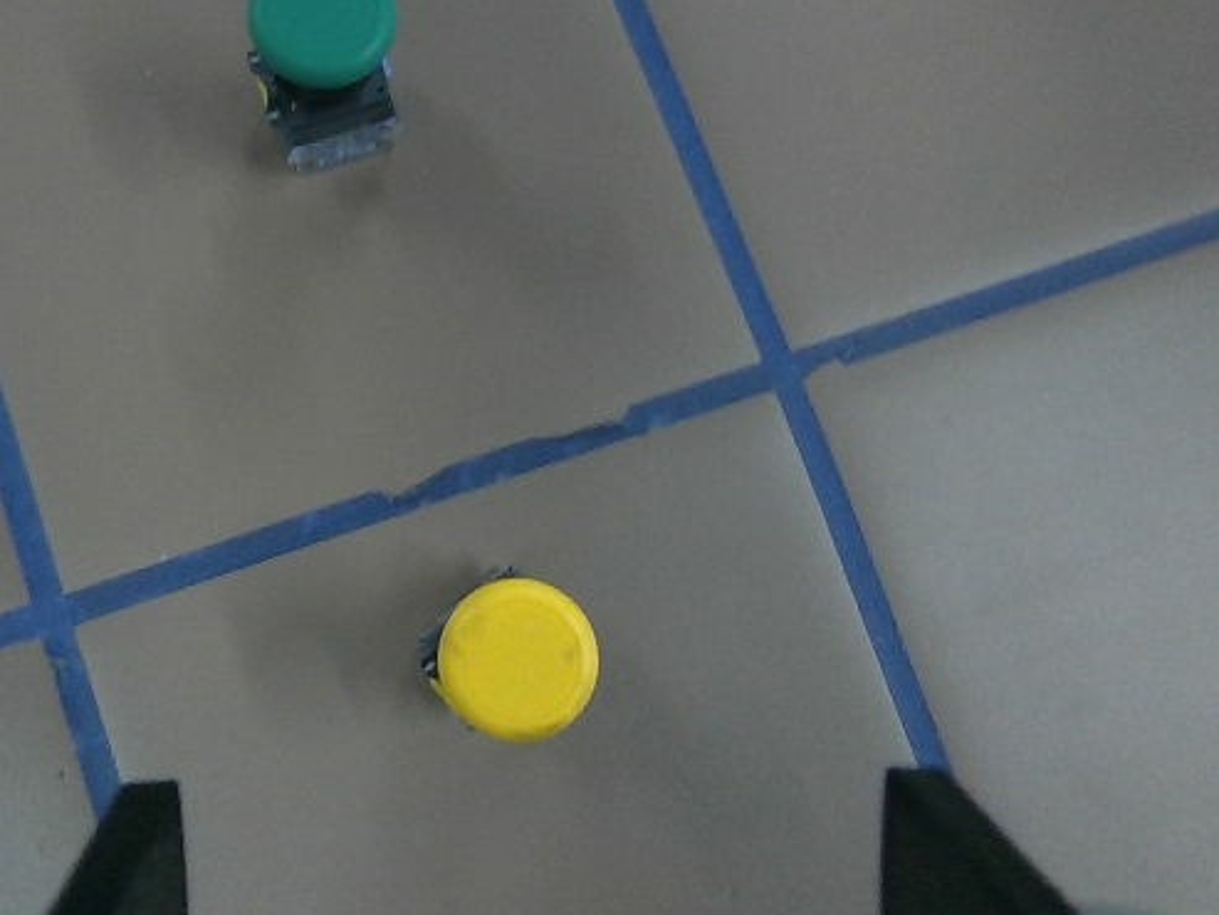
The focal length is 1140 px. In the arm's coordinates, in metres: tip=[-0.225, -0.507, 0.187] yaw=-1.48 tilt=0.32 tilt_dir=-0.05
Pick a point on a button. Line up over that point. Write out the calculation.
Button: pixel (518, 656)
Where the gripper would land: (455, 724)
Error right in the image ≈ 0.012 m
Error up in the image ≈ 0.020 m
Image right, in the arm's axes = (cos(yaw), sin(yaw)) = (cos(-1.48), sin(-1.48)) = (0.091, -0.996)
Image up, in the arm's axes = (-sin(yaw), cos(yaw)) = (0.996, 0.091)
Move = error right × image right + error up × image up = 0.012 × (0.091, -0.996) + 0.020 × (0.996, 0.091) = (0.021, -0.010) m
Goal = tip + move = (-0.225, -0.507) + (0.021, -0.010) = (-0.204, -0.517) m
Length of the move = √(0.021² + (-0.010)²) = 0.023 m
Lined up already (within 0.02 m)? 0.023 ≥ 0.02, so no
